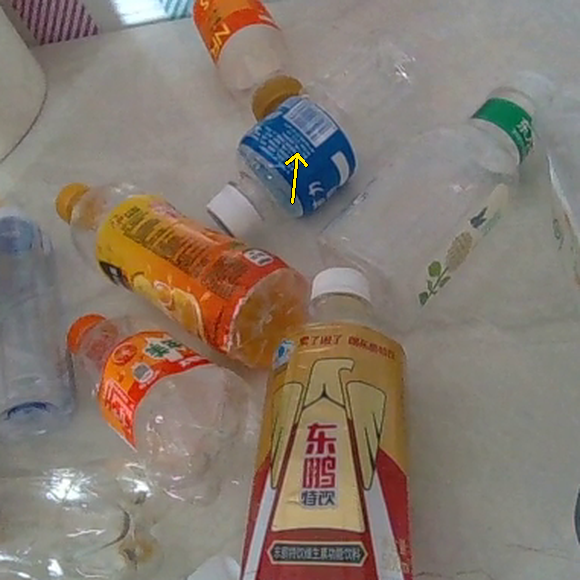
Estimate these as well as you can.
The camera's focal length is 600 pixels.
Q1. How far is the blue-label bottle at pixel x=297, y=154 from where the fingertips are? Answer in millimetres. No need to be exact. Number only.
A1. 279

